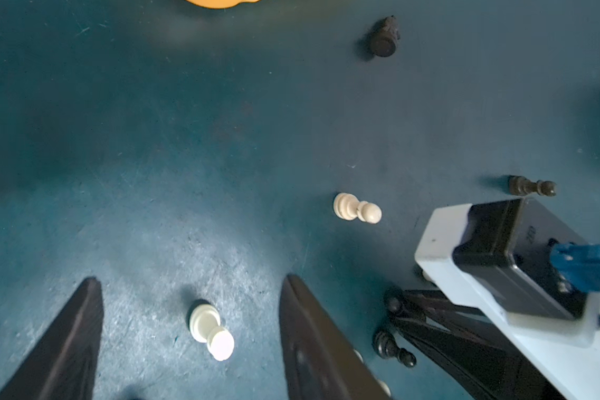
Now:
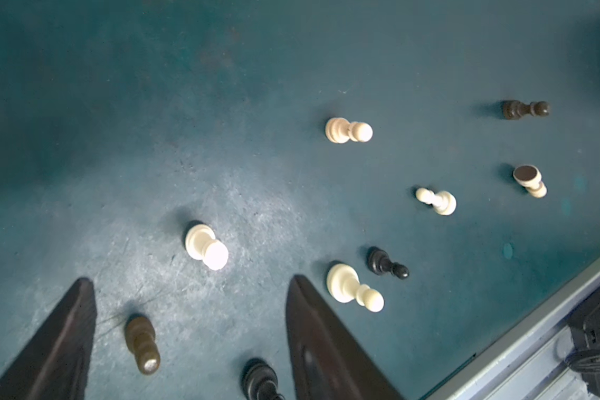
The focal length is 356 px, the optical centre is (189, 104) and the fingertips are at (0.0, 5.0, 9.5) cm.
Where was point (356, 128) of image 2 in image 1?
[365, 209]
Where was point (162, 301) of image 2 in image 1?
[163, 386]
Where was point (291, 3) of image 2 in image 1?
[302, 77]
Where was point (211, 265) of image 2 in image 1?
[216, 355]
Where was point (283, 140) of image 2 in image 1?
[290, 215]
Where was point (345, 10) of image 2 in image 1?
[355, 84]
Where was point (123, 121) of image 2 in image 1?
[133, 195]
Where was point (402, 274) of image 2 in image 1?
[409, 362]
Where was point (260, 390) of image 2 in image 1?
out of view
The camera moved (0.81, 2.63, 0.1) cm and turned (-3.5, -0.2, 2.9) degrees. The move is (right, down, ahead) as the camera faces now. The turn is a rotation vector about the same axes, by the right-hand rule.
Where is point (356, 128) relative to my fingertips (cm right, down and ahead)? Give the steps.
Same point in image 1: (365, 209)
Lens distortion: small, but non-square pixels can throw off triangulation
Estimated depth ≈ 21.5 cm
Right of the camera = (x - centre x) * depth / focal length = (356 - 189) * 21.5 / 356 = 10.1 cm
Down from the camera = (y - centre y) * depth / focal length = (128 - 104) * 21.5 / 356 = 1.4 cm
Offset = (right, down, depth) - fingertips = (10.1, 1.4, 21.5) - (0.0, 5.0, 9.5) = (10.1, -3.6, 12.0) cm
Is that point where the fingertips would close? no
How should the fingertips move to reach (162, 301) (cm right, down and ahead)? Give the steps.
Same point in image 1: (163, 386)
Lens distortion: small, but non-square pixels can throw off triangulation
Estimated depth ≈ 19.1 cm
Right of the camera ≈ -1.4 cm
Down from the camera ≈ 9.9 cm
Offset = (right, down, depth) - fingertips = (-1.4, 9.9, 19.1) - (0.0, 5.0, 9.5) = (-1.4, 4.9, 9.6) cm
Is that point where the fingertips would close? no
